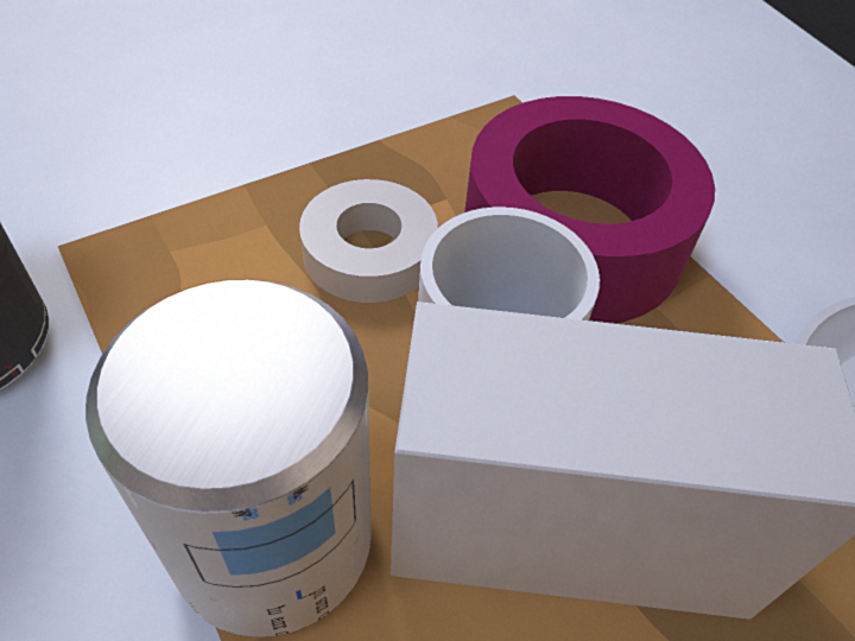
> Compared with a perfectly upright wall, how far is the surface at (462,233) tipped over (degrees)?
0
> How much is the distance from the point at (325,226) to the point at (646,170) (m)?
0.164
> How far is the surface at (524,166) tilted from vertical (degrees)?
0
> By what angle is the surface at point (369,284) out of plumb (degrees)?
0
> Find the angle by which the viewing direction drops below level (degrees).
51
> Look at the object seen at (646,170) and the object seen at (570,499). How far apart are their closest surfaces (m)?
0.076
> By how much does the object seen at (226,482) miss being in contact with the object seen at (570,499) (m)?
0.009
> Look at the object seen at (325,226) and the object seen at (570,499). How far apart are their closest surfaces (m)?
0.080
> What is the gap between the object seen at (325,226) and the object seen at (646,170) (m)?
0.015
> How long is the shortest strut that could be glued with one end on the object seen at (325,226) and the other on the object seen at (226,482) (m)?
0.084
